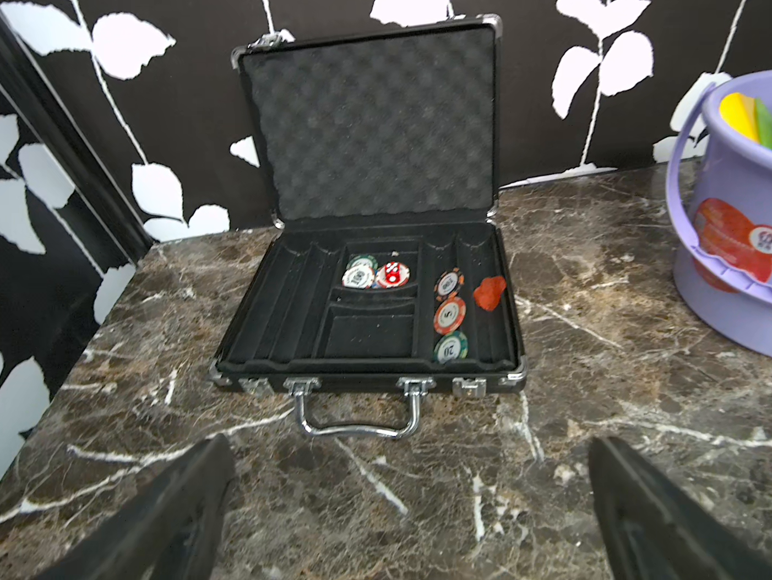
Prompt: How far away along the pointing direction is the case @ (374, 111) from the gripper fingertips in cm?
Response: 39.2

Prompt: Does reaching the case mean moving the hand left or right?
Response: left

